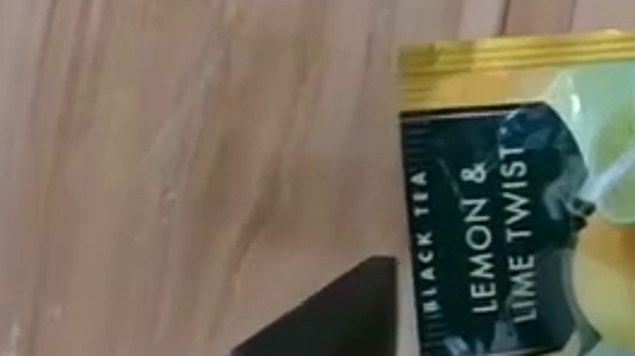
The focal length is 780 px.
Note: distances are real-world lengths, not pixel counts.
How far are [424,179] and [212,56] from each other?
0.041m

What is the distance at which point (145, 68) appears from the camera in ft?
0.449

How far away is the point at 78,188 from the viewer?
14.0cm

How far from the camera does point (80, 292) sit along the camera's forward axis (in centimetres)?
14.2

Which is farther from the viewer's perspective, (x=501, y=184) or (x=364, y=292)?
(x=501, y=184)

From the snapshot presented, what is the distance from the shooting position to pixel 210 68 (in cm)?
13.6

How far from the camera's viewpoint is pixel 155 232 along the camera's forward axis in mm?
140

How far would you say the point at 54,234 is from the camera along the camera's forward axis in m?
0.141

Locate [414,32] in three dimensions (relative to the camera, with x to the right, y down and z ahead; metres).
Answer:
(0.017, -0.025, 0.132)

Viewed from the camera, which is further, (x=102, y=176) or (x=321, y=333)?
(x=102, y=176)

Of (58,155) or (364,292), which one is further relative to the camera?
(58,155)

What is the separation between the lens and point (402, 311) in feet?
0.449

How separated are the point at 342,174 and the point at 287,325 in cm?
5.4

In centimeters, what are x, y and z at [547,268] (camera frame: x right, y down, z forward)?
(4.0, 1.6, 13.1)

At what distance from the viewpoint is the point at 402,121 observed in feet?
0.432

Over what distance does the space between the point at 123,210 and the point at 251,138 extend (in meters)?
0.024

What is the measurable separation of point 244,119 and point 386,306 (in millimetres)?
54

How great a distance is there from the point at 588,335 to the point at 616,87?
44mm

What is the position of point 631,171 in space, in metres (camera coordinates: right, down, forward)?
(0.054, -0.001, 0.127)

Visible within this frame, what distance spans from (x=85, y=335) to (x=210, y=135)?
4.0 centimetres

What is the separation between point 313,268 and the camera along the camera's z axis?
0.453 ft
